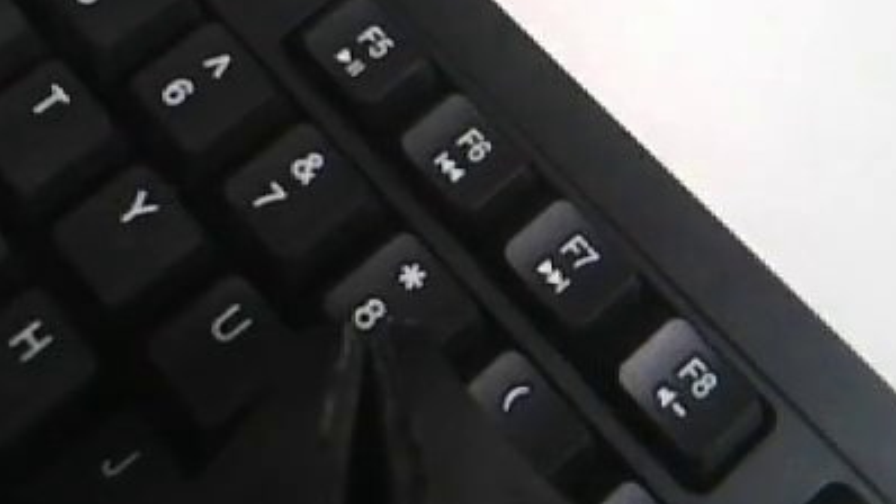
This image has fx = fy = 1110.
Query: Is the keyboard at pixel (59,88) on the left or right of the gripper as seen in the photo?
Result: left
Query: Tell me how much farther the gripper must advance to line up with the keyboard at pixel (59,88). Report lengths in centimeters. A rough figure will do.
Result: 3
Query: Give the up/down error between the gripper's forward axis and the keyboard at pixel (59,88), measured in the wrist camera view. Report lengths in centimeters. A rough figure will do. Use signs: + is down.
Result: -3
